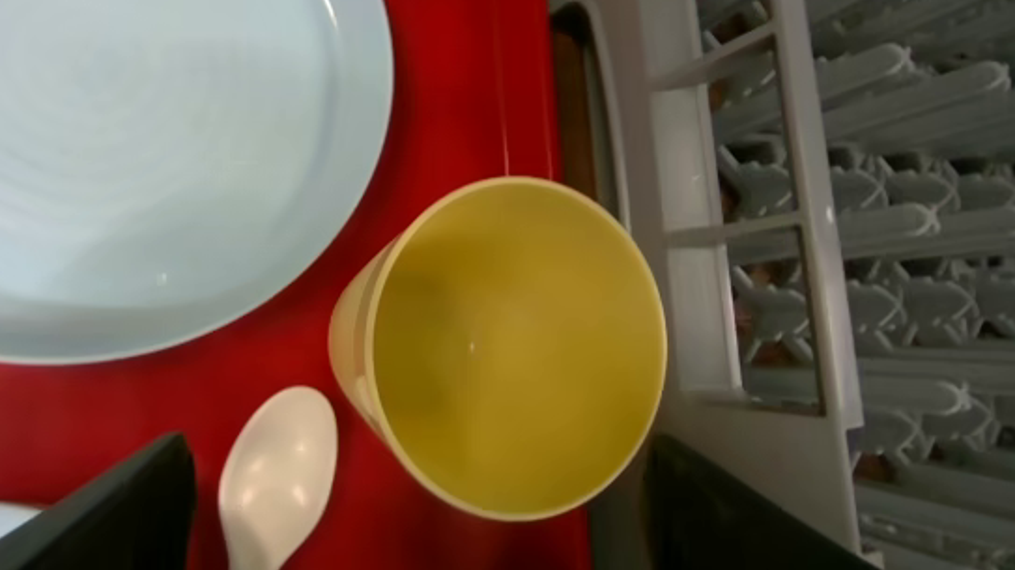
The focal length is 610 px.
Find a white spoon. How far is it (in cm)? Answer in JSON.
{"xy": [279, 470], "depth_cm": 18.3}
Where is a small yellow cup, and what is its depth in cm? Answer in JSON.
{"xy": [500, 339], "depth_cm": 19.6}
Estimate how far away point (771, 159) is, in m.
0.27
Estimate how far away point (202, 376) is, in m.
0.19
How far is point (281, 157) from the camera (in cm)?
20.1
